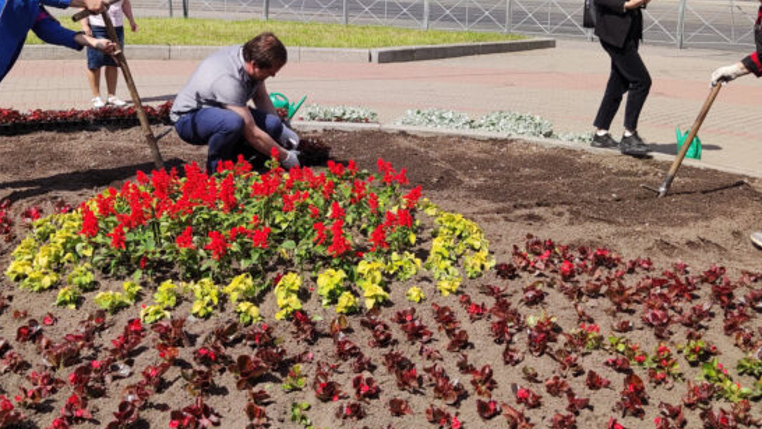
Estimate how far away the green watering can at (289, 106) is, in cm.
778.1
